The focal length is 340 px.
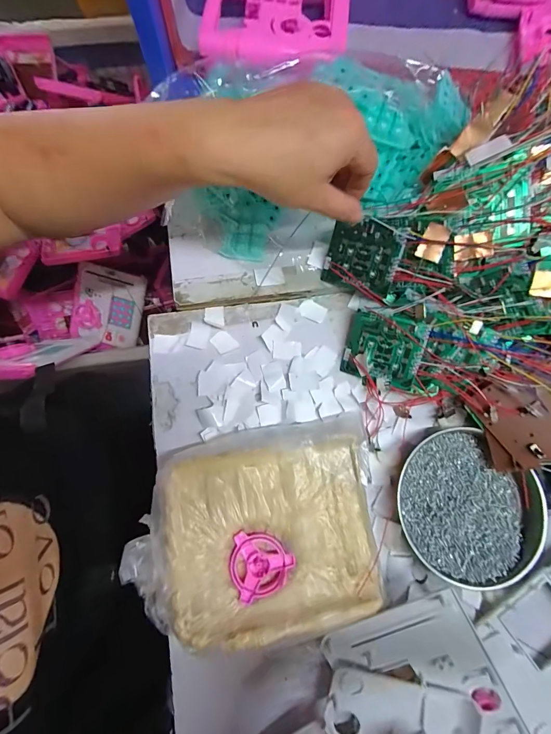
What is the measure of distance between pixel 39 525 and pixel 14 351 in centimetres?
46.1

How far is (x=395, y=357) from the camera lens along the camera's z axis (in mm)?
337

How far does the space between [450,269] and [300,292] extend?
14.5 cm

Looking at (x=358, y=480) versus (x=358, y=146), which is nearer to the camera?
(x=358, y=146)

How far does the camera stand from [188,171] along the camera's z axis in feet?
0.740

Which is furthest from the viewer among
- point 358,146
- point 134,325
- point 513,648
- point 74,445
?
point 134,325

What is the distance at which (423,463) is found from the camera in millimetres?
323

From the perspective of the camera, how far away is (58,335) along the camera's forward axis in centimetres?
68.3

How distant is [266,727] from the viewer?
28.7 centimetres

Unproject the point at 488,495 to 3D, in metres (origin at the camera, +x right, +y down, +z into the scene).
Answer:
(0.203, 0.123, 0.320)

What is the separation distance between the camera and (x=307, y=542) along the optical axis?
297mm

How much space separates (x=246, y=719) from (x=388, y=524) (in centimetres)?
20.5

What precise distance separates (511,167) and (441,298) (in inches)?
4.54

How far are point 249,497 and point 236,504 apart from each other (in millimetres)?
13

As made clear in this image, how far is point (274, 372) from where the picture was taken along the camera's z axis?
35.1 centimetres

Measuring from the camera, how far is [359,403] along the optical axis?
0.350m

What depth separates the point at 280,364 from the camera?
1.161 feet

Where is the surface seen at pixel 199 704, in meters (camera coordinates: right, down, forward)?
(-0.065, 0.290, 0.289)

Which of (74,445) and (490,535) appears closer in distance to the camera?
(490,535)

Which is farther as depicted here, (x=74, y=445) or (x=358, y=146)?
(x=74, y=445)

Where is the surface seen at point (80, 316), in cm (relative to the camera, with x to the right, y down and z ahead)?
(-37.1, -9.7, 64.2)

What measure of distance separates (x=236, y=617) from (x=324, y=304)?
1.001 ft

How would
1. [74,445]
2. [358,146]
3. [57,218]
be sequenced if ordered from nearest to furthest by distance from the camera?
1. [358,146]
2. [57,218]
3. [74,445]
